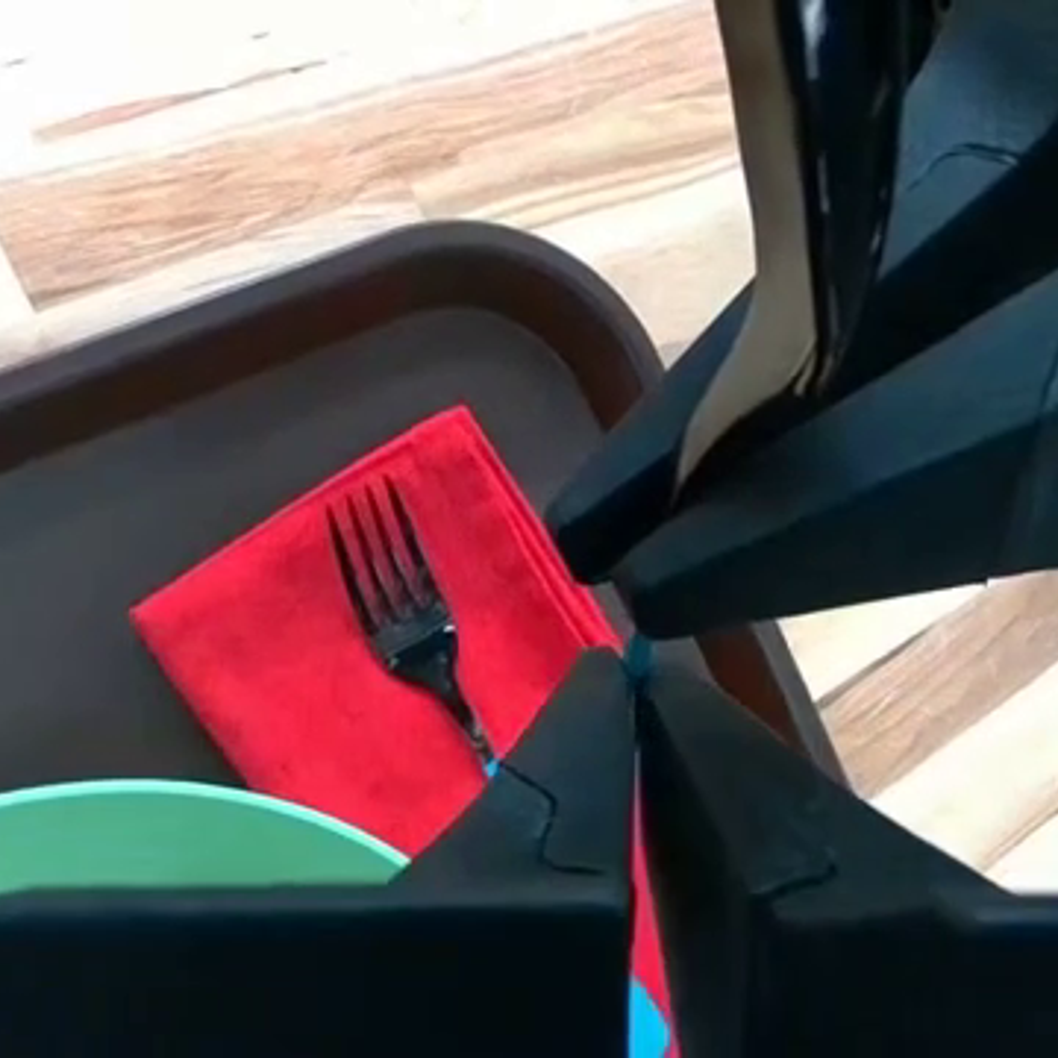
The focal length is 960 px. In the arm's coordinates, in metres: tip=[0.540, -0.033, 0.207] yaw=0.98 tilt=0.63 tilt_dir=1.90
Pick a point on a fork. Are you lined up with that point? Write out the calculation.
Fork: at (398, 601)
Where the gripper would land if lowered straight down: (338, 685)
Offset right in the picture: about 0.016 m
Offset up in the picture: about 0.025 m
Picture right, in the arm's axes = (cos(yaw), sin(yaw)) = (cos(0.98), sin(0.98)) = (0.557, 0.830)
Picture up, in the arm's axes = (-sin(yaw), cos(yaw)) = (-0.830, 0.557)
Move = offset right * picture right + offset up * picture up = 0.016 * (0.557, 0.830) + 0.025 * (-0.830, 0.557) = (-0.012, 0.027) m
Goal = tip + move = (0.540, -0.033) + (-0.012, 0.027) = (0.528, -0.006) m
Length of the move = sqrt((-0.012)^2 + 0.027^2) = 0.030 m
Lined up (within 0.02 m)? 0.030 >= 0.02, so no
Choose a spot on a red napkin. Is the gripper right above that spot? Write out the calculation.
Red napkin: at (304, 662)
Where the gripper would land if lowered straight down: (338, 685)
Offset right in the picture: about -0.010 m
Offset up in the picture: about 0.006 m
Picture right, in the arm's axes = (cos(yaw), sin(yaw)) = (cos(0.98), sin(0.98)) = (0.557, 0.830)
Picture up, in the arm's axes = (-sin(yaw), cos(yaw)) = (-0.830, 0.557)
Move = offset right * picture right + offset up * picture up = -0.010 * (0.557, 0.830) + 0.006 * (-0.830, 0.557) = (-0.011, -0.005) m
Goal = tip + move = (0.540, -0.033) + (-0.011, -0.005) = (0.529, -0.038) m
Length of the move = sqrt((-0.011)^2 + (-0.005)^2) = 0.012 m
Lined up (within 0.02 m)? 0.012 < 0.02, so yes
